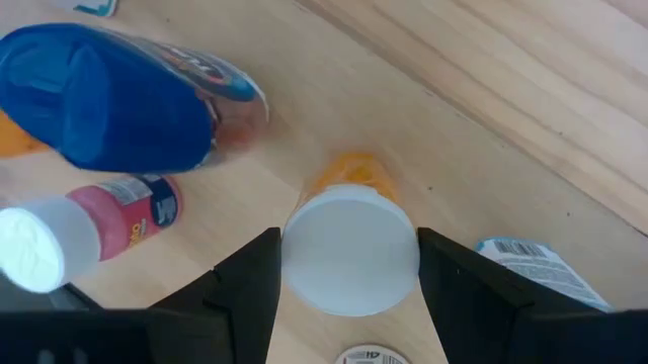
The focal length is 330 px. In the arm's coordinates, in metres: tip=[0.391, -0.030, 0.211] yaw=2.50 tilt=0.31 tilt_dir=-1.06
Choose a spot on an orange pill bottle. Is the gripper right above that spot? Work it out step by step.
Orange pill bottle: pixel (350, 245)
Going straight down, the gripper lands at: (352, 240)
Error right in the image ≈ 0.001 m
Error up in the image ≈ -0.001 m
Image right, in the arm's axes = (cos(yaw), sin(yaw)) = (cos(2.50), sin(2.50)) = (-0.801, 0.598)
Image up, in the arm's axes = (-sin(yaw), cos(yaw)) = (-0.598, -0.801)
Move = error right · image right + error up · image up = 0.001 · (-0.801, 0.598) + (-0.001) · (-0.598, -0.801) = (0.000, 0.001) m
Target = tip + move = (0.391, -0.030) + (0.000, 0.001) = (0.391, -0.029) m
Length of the move = √(0.000² + 0.001²) = 0.001 m
Lined up (within 0.02 m)? 0.001 < 0.02, so yes
